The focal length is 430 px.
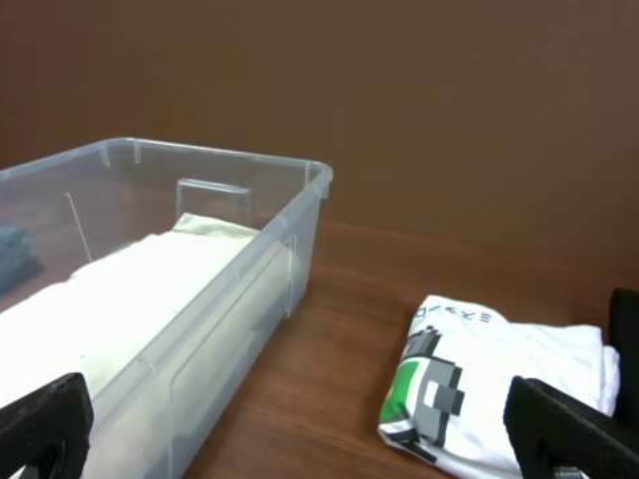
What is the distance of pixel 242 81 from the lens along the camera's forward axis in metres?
0.614

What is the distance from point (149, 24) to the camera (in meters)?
0.619

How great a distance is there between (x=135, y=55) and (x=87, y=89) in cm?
12.3

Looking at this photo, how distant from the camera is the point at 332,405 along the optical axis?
0.332m

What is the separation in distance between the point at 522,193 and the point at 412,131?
16.4 centimetres

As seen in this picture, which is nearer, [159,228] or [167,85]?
[159,228]

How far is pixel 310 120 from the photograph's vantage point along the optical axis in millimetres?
608

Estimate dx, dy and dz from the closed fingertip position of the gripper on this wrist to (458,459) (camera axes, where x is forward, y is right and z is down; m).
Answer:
(0.183, 0.092, 0.107)

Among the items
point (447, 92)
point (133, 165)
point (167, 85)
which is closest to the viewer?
point (133, 165)

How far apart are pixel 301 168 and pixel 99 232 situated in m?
0.243

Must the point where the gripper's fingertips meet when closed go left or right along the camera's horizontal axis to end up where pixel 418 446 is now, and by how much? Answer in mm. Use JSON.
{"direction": "right", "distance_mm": 68}

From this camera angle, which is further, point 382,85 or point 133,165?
point 382,85

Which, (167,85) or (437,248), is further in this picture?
(167,85)

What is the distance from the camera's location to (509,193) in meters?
0.568

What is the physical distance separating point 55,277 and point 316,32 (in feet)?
1.391

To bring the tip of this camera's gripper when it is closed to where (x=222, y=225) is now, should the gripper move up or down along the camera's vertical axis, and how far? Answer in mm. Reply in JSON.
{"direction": "up", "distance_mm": 50}

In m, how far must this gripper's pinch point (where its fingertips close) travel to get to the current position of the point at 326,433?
0.238

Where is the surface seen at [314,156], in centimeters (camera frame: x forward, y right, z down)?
(63.1, -0.7, -12.1)

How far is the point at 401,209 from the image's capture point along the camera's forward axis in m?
0.624

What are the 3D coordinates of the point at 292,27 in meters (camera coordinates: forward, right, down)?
(0.560, -0.036, -0.277)

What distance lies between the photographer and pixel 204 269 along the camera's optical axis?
15.46 inches

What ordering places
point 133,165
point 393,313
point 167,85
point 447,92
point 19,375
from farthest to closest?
point 167,85 → point 447,92 → point 133,165 → point 393,313 → point 19,375

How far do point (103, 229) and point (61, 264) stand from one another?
6.3cm

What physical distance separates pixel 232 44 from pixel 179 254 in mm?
338

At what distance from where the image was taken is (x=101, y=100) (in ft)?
2.307

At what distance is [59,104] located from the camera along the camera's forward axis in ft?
2.408

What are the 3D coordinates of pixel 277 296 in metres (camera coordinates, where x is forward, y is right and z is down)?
(0.367, -0.036, 0.048)
